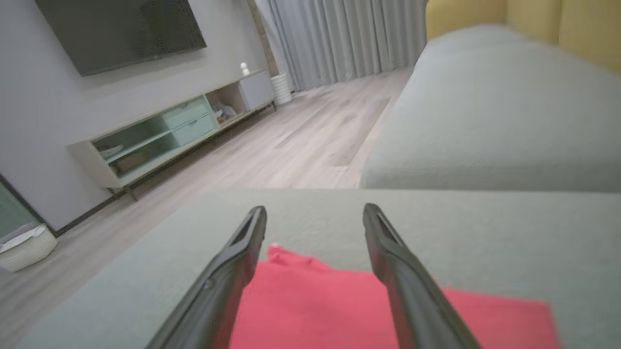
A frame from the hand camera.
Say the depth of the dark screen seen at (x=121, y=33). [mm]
1773 mm
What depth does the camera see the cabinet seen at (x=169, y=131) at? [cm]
188.0 cm
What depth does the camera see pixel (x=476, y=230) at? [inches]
9.2 in
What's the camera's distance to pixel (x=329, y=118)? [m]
2.066 m
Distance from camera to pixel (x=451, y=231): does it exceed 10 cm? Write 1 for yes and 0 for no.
1
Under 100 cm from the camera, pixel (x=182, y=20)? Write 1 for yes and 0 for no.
0
